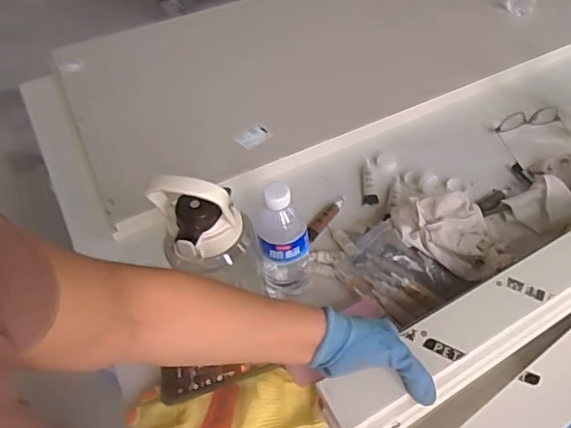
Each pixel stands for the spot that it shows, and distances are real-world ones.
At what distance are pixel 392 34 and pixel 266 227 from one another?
3.382 ft

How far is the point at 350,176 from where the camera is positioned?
976mm

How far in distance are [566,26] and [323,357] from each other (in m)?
1.400

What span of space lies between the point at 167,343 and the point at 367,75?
1.324 metres

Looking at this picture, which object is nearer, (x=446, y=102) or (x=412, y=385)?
(x=412, y=385)

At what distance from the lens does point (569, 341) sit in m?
0.620

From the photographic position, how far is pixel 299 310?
51.6 cm

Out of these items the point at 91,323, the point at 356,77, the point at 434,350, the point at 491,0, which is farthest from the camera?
the point at 356,77

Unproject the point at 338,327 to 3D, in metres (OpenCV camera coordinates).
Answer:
(0.054, 0.115, 0.529)

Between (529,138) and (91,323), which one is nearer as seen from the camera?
(91,323)

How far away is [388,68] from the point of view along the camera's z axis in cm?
155.1

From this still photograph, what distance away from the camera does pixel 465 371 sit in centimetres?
56.8

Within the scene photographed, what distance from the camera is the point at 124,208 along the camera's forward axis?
89.7 centimetres

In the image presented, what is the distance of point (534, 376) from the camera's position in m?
0.593

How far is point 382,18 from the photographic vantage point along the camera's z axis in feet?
4.643

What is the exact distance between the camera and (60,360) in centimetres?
37.7

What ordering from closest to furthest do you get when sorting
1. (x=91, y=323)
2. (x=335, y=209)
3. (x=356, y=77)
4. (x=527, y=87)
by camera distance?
1. (x=91, y=323)
2. (x=335, y=209)
3. (x=527, y=87)
4. (x=356, y=77)

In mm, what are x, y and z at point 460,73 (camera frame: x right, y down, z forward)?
(525, -422, 1490)

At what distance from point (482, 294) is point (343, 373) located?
7.77 inches

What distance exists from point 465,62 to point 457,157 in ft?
2.122

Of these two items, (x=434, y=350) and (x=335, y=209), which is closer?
(x=434, y=350)

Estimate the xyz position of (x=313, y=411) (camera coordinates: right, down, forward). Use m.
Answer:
(0.034, 0.229, 0.620)

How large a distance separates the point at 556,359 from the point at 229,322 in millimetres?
406
